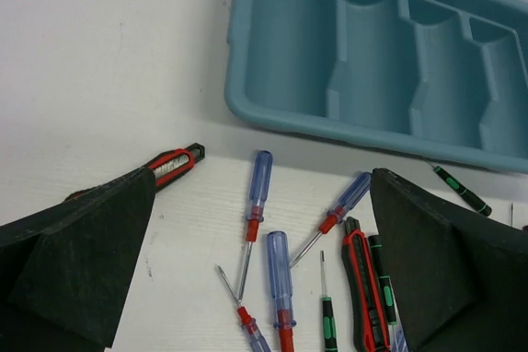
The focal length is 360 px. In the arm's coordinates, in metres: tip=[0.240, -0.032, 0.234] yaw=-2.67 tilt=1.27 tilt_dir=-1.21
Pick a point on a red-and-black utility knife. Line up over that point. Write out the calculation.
Red-and-black utility knife: at (370, 329)
Going straight down, the gripper lands at: (190, 233)
Offset right in the image ≈ 0.196 m
Offset up in the image ≈ -0.098 m
Image right, in the arm's axes = (cos(yaw), sin(yaw)) = (cos(-2.67), sin(-2.67)) = (-0.891, -0.454)
Image up, in the arm's axes = (-sin(yaw), cos(yaw)) = (0.454, -0.891)
Move = offset right × image right + offset up × image up = 0.196 × (-0.891, -0.454) + (-0.098) × (0.454, -0.891) = (-0.219, -0.002) m
Goal = tip + move = (0.240, -0.032) + (-0.219, -0.002) = (0.021, -0.034) m
Distance to move = √((-0.219)² + (-0.002)²) = 0.219 m
Lined up before moving (within 0.02 m)? 0.219 ≥ 0.02, so no
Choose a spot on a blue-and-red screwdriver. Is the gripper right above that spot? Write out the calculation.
Blue-and-red screwdriver: at (264, 160)
Going straight down, the gripper lands at: (190, 233)
Offset right in the image ≈ 0.075 m
Offset up in the image ≈ 0.081 m
Image right, in the arm's axes = (cos(yaw), sin(yaw)) = (cos(-2.67), sin(-2.67)) = (-0.891, -0.454)
Image up, in the arm's axes = (-sin(yaw), cos(yaw)) = (0.454, -0.891)
Move = offset right × image right + offset up × image up = 0.075 × (-0.891, -0.454) + 0.081 × (0.454, -0.891) = (-0.030, -0.106) m
Goal = tip + move = (0.240, -0.032) + (-0.030, -0.106) = (0.210, -0.138) m
Distance to move = √((-0.030)² + (-0.106)²) = 0.110 m
Lined up (within 0.02 m)? 0.110 ≥ 0.02, so no
